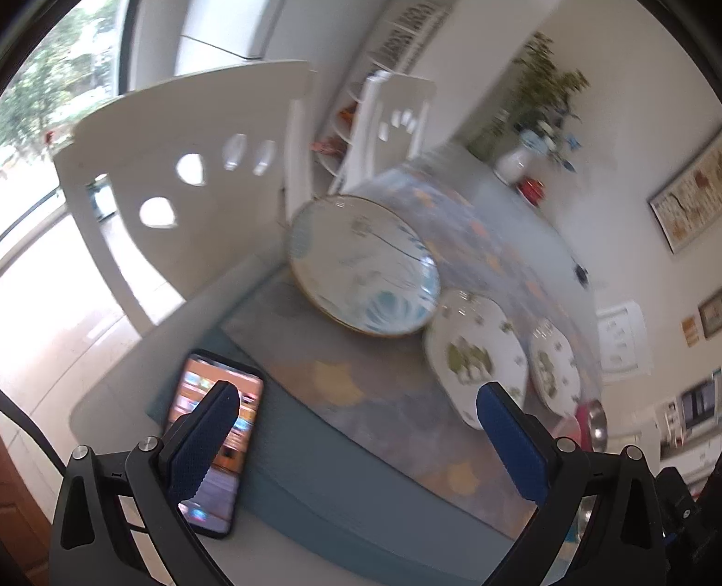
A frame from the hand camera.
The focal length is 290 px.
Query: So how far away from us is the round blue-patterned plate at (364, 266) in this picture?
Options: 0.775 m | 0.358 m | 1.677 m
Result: 0.358 m
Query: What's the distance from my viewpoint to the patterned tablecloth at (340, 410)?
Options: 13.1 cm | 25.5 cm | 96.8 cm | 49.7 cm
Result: 25.5 cm
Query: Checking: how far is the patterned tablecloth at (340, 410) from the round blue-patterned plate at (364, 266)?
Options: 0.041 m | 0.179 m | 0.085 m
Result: 0.179 m
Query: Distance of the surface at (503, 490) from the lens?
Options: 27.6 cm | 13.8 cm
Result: 27.6 cm
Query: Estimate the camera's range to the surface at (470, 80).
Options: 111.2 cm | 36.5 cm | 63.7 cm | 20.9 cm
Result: 63.7 cm
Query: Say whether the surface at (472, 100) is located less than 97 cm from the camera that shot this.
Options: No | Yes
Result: Yes
